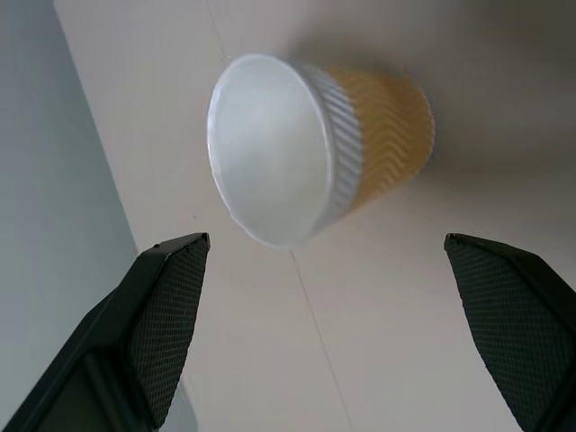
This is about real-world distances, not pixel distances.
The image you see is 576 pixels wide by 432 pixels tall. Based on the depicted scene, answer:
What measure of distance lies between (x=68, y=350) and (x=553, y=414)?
0.085 m

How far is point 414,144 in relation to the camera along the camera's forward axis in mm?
155

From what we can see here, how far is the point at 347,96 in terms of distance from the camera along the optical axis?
11.8 centimetres

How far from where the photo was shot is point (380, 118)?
133mm

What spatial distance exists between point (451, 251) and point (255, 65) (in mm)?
90

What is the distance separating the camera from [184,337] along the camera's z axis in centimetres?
8.2

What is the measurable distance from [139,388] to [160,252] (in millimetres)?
27

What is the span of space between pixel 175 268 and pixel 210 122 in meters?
0.091

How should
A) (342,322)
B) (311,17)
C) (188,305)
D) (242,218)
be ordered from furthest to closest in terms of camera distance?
(342,322), (311,17), (242,218), (188,305)

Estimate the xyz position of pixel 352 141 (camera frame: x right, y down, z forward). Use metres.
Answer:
(0.021, -0.025, 0.118)

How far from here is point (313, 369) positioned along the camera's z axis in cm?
30.0

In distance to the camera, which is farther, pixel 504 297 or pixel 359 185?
pixel 359 185

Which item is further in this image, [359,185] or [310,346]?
[310,346]

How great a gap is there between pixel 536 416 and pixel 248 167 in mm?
128

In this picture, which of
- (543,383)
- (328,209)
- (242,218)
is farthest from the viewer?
(242,218)

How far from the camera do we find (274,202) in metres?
0.155

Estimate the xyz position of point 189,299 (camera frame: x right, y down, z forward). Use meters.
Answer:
(-0.024, 0.020, 0.086)

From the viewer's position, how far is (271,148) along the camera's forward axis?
153mm

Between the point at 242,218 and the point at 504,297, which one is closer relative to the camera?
the point at 504,297

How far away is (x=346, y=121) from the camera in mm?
115

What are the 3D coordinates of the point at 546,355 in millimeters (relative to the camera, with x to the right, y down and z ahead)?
(47, 25, 64)

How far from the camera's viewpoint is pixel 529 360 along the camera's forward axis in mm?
68

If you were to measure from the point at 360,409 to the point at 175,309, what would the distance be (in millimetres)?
250
